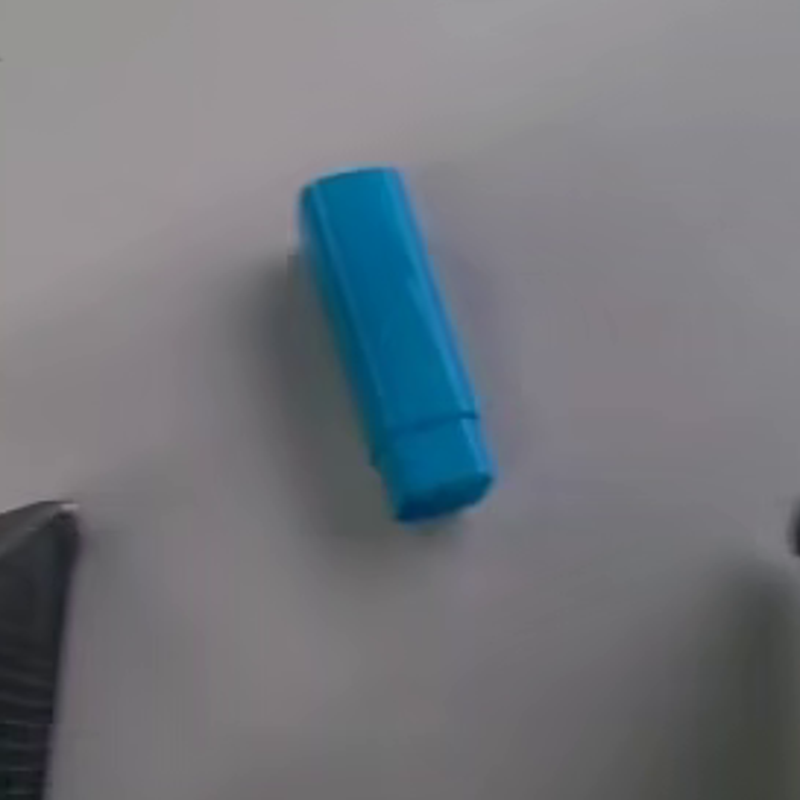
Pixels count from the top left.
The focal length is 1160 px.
What does the cap near (x=388, y=338) measure across, in m? -> 0.011 metres
What would a ruler say the cap near (x=388, y=338) is, lengthwise, in m? -> 0.035 metres
Tell me how far into the scene the cap near (x=388, y=338) sits, measured from the camera. Give it in m. -> 0.107 metres
